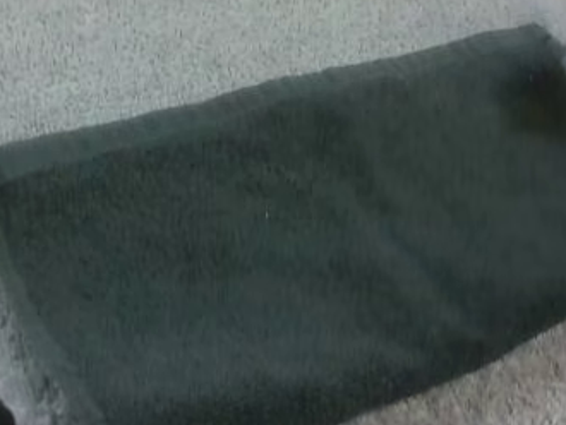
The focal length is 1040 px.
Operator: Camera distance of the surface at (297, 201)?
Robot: 36.3 centimetres
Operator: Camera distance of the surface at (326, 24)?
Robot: 40.8 centimetres
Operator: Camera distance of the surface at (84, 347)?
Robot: 31.6 centimetres
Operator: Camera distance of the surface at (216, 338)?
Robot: 32.8 centimetres
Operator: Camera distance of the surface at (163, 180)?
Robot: 35.2 centimetres
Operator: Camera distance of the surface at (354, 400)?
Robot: 33.1 centimetres
